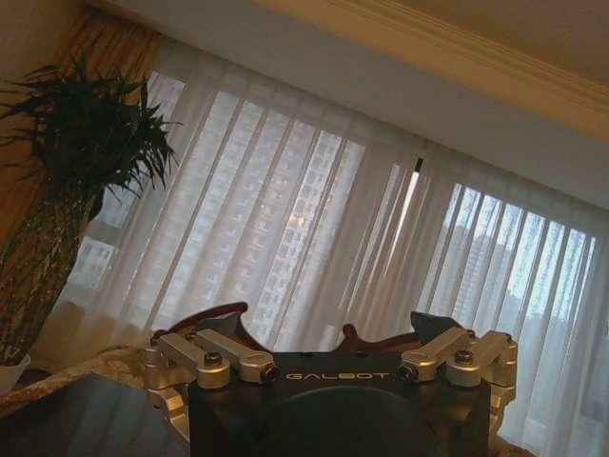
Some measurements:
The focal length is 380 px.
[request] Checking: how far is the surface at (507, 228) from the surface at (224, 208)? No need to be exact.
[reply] 202 cm.
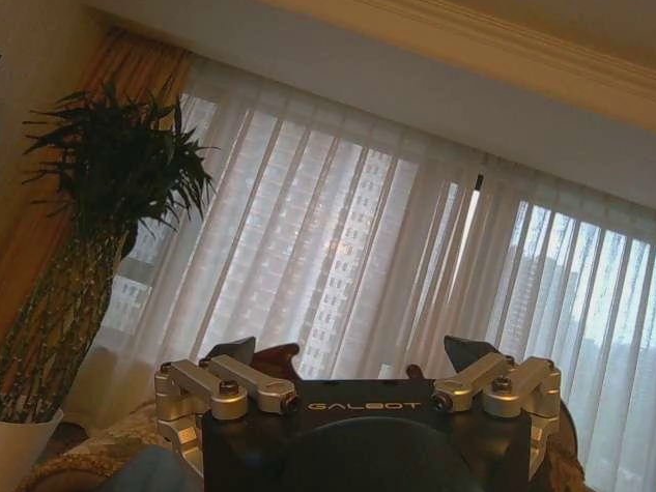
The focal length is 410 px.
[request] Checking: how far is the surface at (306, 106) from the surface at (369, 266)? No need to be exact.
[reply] 110 cm.
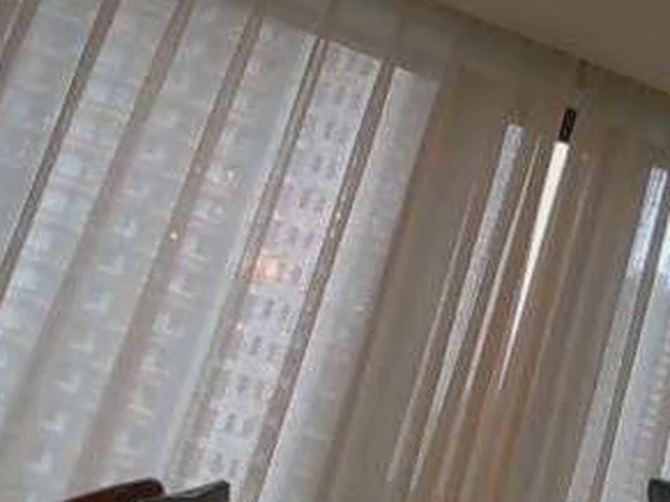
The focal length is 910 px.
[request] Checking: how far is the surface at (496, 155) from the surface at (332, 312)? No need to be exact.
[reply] 67 cm.
